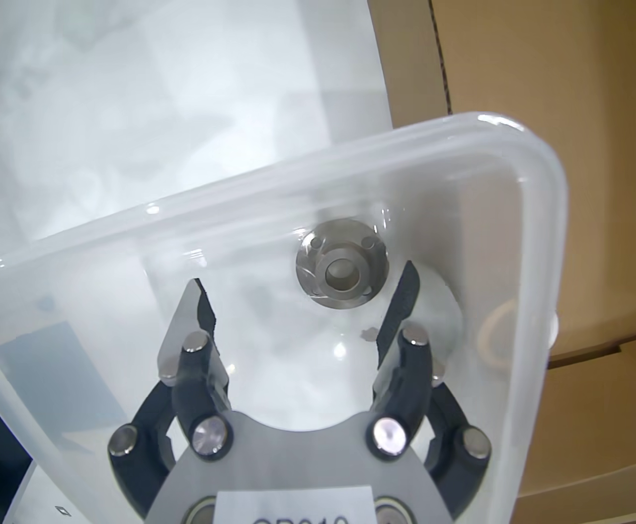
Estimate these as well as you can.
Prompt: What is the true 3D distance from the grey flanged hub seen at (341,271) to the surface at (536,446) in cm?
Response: 15.1

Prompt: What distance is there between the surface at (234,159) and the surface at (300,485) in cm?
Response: 14.2

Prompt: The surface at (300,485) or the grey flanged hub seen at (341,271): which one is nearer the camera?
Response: surface at (300,485)

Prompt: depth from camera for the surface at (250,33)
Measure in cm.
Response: 11.7

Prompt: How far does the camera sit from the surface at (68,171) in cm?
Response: 14.5

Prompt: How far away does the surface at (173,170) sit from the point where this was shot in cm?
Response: 13.9

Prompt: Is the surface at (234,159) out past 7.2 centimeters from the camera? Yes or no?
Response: yes

